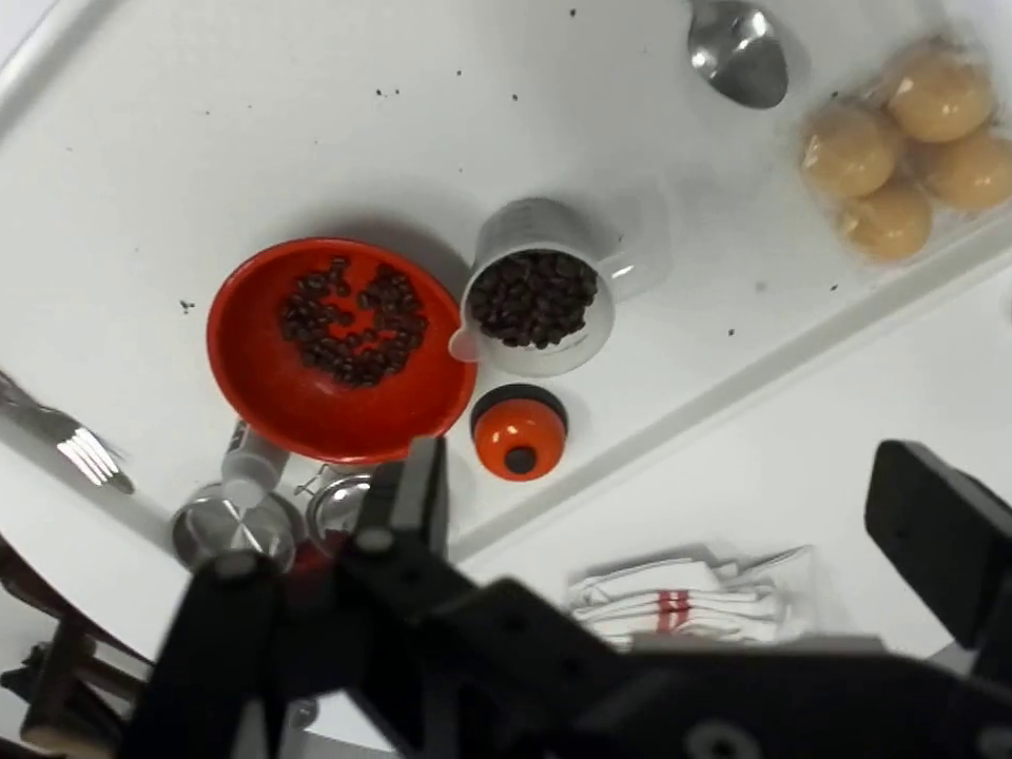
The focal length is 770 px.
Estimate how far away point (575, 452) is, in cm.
57.6
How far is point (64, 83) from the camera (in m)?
0.437
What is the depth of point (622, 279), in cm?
49.8
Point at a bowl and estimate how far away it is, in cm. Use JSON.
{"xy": [337, 423], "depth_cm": 52.2}
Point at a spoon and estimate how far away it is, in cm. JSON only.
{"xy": [736, 51], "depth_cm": 42.3}
